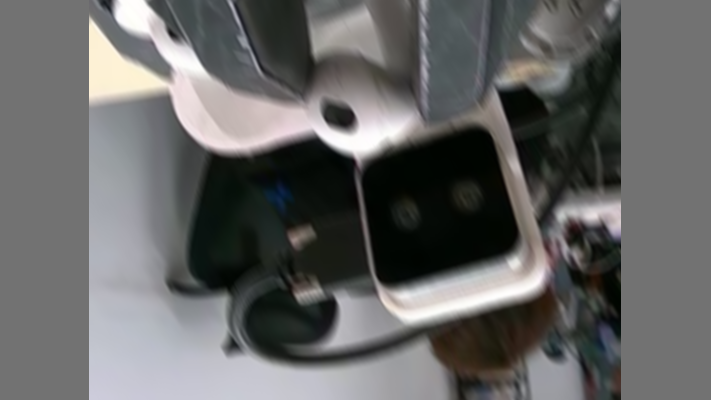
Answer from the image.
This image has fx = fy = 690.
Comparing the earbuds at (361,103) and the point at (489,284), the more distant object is the point at (489,284).
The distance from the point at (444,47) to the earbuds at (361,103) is 1 inch.
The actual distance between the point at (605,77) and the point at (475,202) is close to 4 inches.
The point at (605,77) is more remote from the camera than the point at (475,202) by 3 inches.
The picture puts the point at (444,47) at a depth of 3 inches.
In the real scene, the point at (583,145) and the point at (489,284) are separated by 3 inches, point to point.
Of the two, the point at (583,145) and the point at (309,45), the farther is the point at (583,145).
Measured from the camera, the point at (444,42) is 3 inches away.
